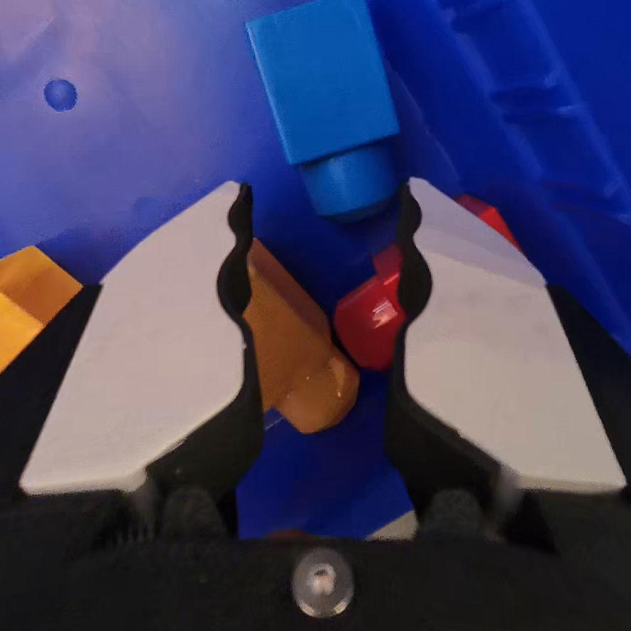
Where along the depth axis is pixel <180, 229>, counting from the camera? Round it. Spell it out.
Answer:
Four inches
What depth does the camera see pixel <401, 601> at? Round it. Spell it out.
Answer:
Two inches
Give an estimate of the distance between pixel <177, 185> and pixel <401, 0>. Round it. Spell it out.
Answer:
Three inches
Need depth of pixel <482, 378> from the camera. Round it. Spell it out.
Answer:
Three inches
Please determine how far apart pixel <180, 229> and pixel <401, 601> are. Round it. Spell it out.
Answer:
Three inches
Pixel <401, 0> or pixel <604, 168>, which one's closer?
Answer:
Pixel <604, 168>
